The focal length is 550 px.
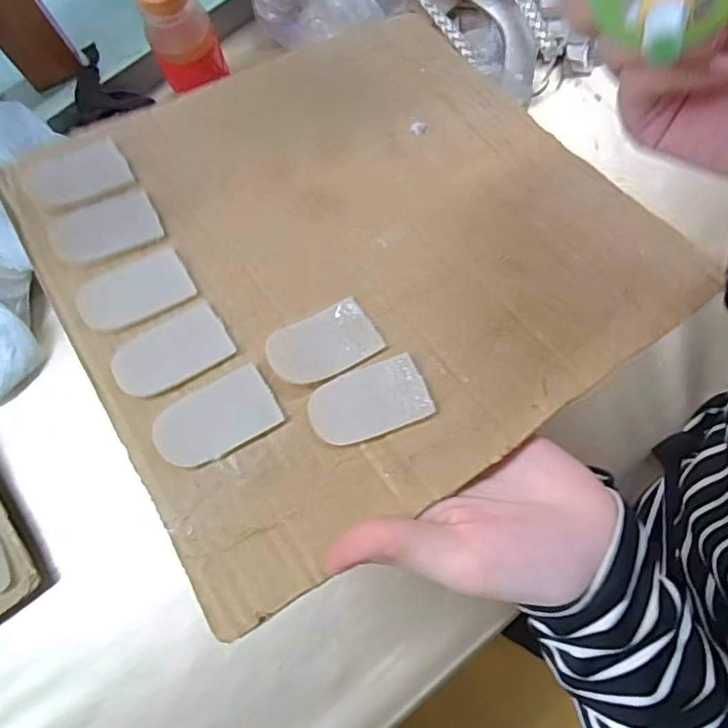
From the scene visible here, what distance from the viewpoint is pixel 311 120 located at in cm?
30.8

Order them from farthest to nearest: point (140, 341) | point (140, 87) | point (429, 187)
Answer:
point (140, 87), point (429, 187), point (140, 341)

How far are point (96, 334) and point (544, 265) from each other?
0.726ft

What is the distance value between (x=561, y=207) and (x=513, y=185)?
0.029 meters

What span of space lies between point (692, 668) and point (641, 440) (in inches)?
8.14

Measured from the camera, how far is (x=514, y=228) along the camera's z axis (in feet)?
0.950

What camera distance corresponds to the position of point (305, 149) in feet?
0.991

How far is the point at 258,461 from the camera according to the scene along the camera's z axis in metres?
0.232

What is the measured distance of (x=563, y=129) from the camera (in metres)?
0.455

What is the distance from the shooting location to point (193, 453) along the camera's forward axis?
0.230m

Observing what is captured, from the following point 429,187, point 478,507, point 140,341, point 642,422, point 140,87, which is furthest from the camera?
point 140,87

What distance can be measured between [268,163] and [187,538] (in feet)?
0.655

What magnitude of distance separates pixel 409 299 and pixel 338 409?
69 millimetres

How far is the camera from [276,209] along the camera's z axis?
0.958ft

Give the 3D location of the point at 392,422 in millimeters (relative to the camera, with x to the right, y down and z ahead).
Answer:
(12, 25, 237)

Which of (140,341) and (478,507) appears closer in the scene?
(478,507)

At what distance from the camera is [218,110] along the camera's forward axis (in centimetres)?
31.7

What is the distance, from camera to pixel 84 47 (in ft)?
1.536

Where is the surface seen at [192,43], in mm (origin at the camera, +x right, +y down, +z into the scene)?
(-126, -235, 401)

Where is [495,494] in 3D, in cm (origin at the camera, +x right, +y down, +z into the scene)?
(5.5, 5.5, 22.8)

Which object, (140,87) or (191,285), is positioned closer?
(191,285)

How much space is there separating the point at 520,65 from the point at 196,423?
39.6 cm

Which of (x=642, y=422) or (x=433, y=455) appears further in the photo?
(x=642, y=422)
